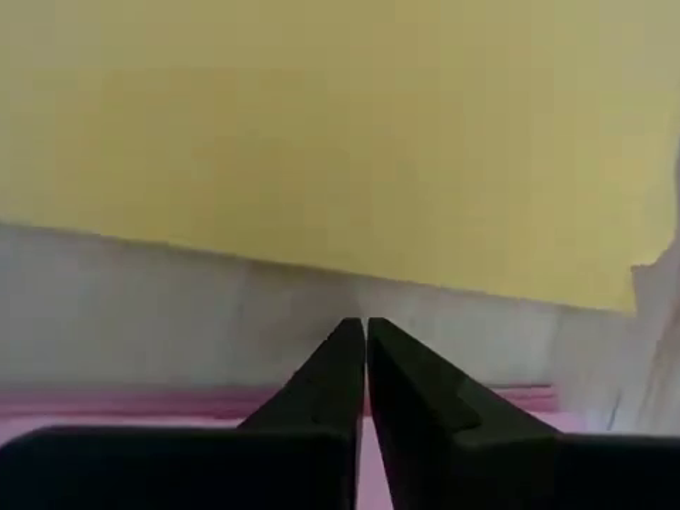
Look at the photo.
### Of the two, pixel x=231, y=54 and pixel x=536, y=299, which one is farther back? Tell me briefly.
Pixel x=536, y=299 is farther.

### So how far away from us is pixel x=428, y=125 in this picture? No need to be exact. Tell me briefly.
12 cm from the camera.

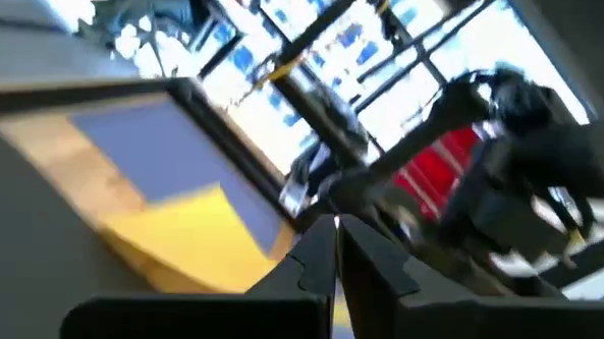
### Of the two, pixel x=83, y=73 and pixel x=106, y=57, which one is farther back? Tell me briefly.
Pixel x=106, y=57 is farther.

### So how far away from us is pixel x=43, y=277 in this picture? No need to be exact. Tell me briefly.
25 cm from the camera.

